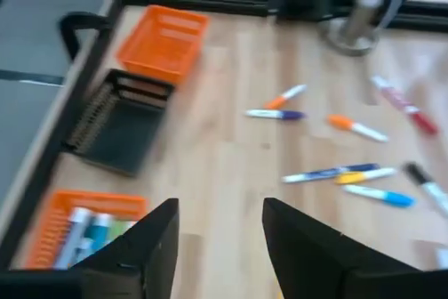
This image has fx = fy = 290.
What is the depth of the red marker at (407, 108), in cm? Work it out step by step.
Actual size ≈ 13.4 cm
Edge pixels: (373, 77), (434, 132)
Size in pixels = sqrt((434 - 373)^2 + (132 - 77)^2) = 82 px
Depth = focal length * actual size / size in pixels = 290 * 13.4 / 82 = 47.4 cm
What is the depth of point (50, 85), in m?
1.643
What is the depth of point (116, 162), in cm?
41.6
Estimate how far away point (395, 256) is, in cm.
35.5
